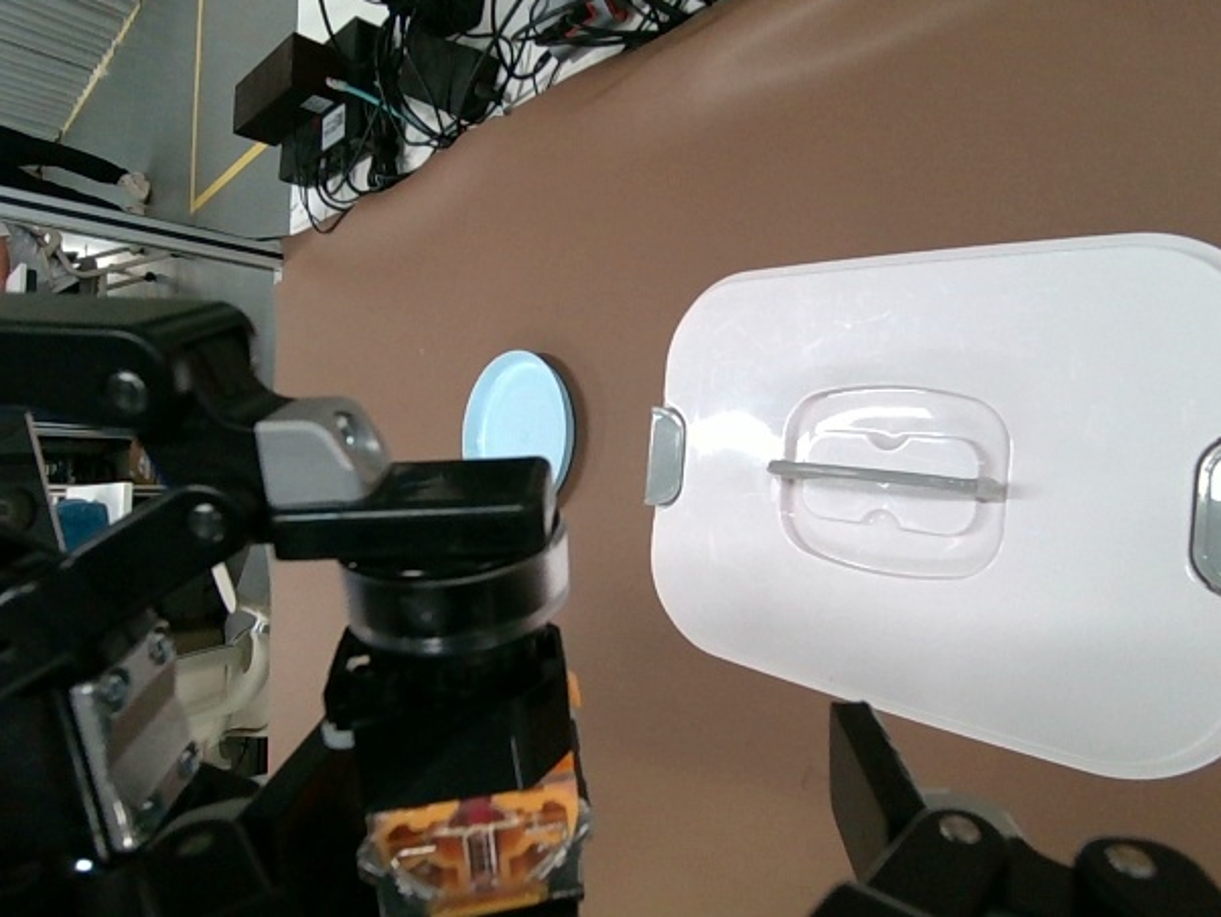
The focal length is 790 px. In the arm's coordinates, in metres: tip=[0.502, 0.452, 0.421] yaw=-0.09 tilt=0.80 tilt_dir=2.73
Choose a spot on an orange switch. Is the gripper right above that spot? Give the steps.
Orange switch: pixel (475, 851)
Where the gripper would land: (602, 719)
Offset right in the image ~ -0.013 m
Offset up in the image ~ -0.024 m
Image right, in the arm's axes = (cos(yaw), sin(yaw)) = (cos(-0.09), sin(-0.09)) = (0.996, -0.090)
Image up, in the arm's axes = (-sin(yaw), cos(yaw)) = (0.090, 0.996)
Move = offset right * image right + offset up * image up = -0.013 * (0.996, -0.090) + (-0.024) * (0.090, 0.996) = (-0.015, -0.023) m
Target = tip + move = (0.502, 0.452) + (-0.015, -0.023) = (0.487, 0.429) m
Length of the move = sqrt((-0.015)**2 + (-0.023)**2) = 0.027 m
Lined up (within 0.02 m)? 0.027 >= 0.02, so no
